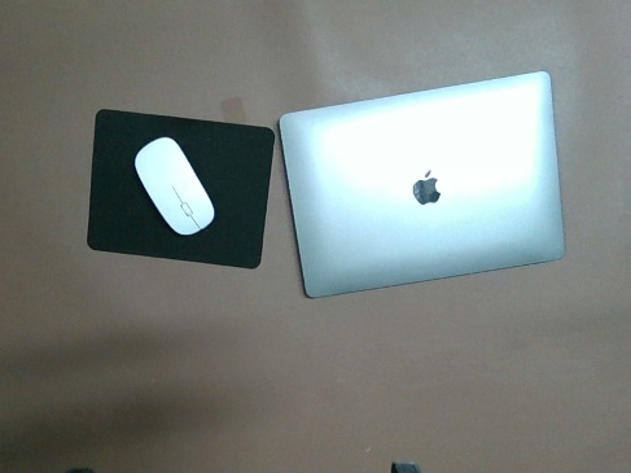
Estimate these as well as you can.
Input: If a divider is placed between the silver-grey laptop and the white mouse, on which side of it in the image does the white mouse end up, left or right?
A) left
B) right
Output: A)
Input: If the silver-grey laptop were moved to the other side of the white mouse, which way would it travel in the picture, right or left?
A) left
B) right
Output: A)
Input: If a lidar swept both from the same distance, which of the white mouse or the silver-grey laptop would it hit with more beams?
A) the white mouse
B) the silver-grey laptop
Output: B)
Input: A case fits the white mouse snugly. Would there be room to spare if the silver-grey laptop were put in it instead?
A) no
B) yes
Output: A)
